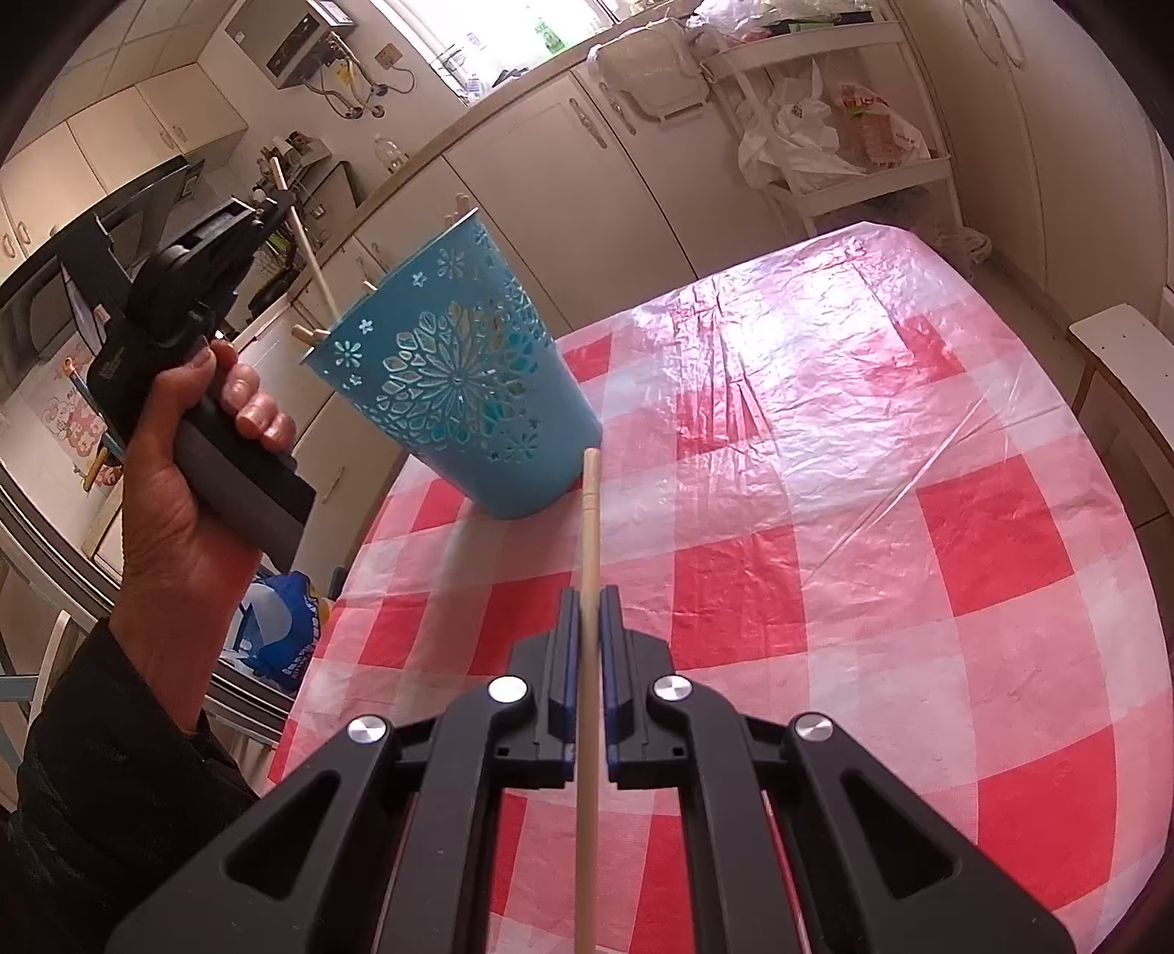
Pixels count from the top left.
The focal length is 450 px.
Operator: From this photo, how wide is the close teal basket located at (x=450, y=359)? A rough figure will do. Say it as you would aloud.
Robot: ten centimetres
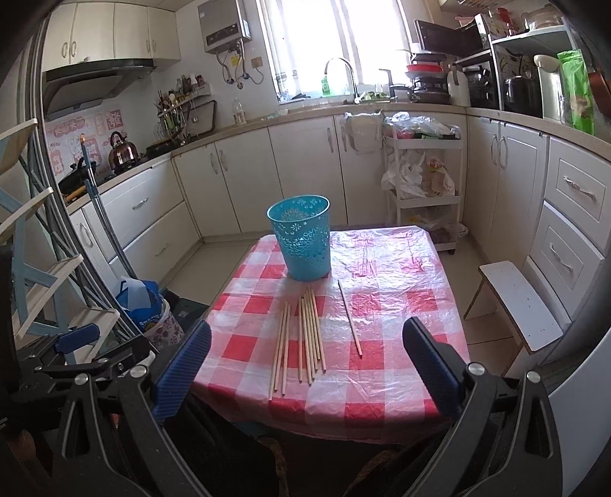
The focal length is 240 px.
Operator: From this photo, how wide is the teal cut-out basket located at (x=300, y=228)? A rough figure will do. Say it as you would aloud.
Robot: eleven centimetres
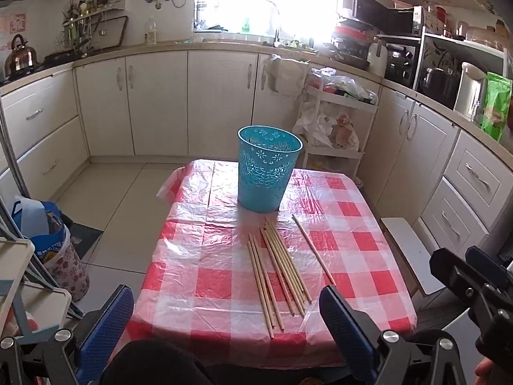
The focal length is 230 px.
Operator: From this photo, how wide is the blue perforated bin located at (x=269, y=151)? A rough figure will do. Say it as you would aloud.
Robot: eleven centimetres
